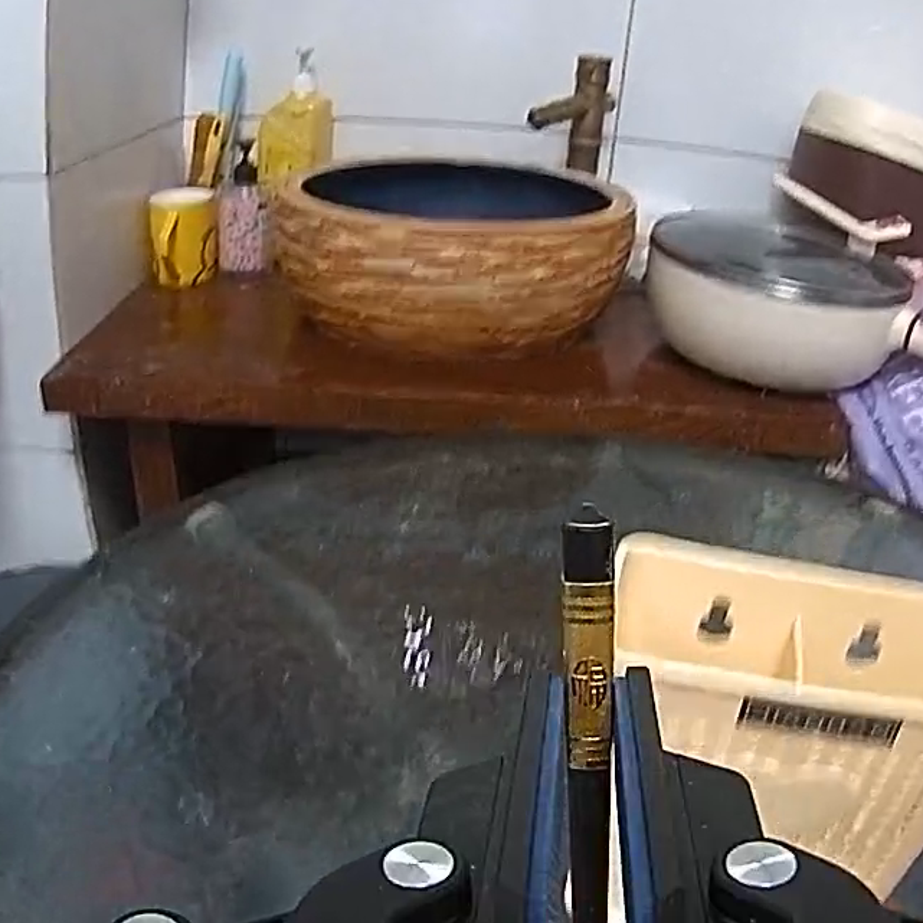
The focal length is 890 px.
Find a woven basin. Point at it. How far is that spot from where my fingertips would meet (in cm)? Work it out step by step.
Where the fingertips would meet: at (591, 696), depth ≈ 13.1 cm
Woven basin: at (460, 245), depth ≈ 75.8 cm
Forward = object depth - fingertip depth = 75.8 - 13.1 = 62.7 cm
Right of the fingertips ≈ -11.7 cm
Down from the fingertips ≈ -22.9 cm
Straight-line distance = √(forward² + right² + down²) = √(62.7² + (-11.7)² + (-22.9)²) = 67.8 cm
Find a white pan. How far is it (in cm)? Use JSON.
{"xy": [784, 303], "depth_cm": 80.0}
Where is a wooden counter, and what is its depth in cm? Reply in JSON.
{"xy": [424, 389], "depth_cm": 79.7}
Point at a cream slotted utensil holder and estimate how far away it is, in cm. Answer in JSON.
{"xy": [812, 709], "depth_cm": 26.7}
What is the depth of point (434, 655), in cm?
49.2
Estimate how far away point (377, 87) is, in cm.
107.3
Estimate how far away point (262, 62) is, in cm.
103.4
